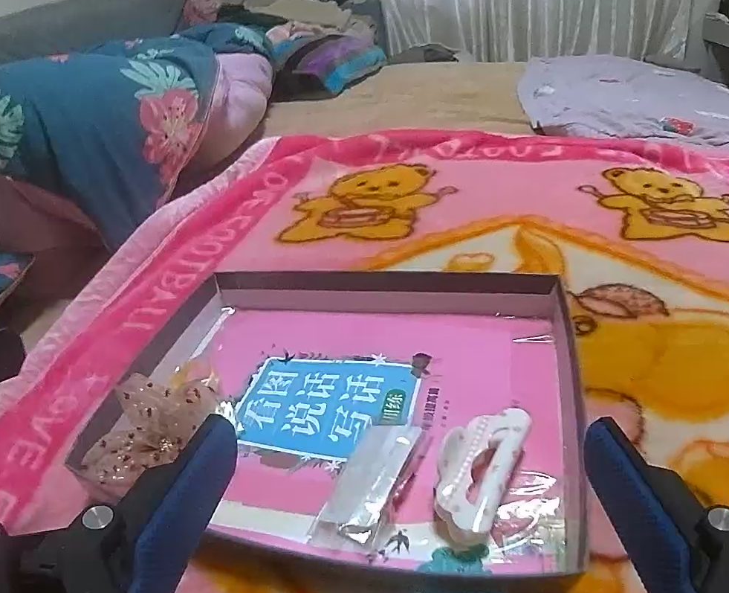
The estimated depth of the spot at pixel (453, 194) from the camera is 54.5 cm.
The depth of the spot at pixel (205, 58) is 65.6 cm.
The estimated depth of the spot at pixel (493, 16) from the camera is 219.0 cm.
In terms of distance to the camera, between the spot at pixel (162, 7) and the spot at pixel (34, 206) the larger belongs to the spot at pixel (162, 7).
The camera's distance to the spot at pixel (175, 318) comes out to 36.1 cm.
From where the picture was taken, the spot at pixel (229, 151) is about 83.7 cm away.
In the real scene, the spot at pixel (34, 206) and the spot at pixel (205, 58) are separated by 36.5 cm, point to point.
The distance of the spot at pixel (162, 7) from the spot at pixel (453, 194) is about 185.5 cm.
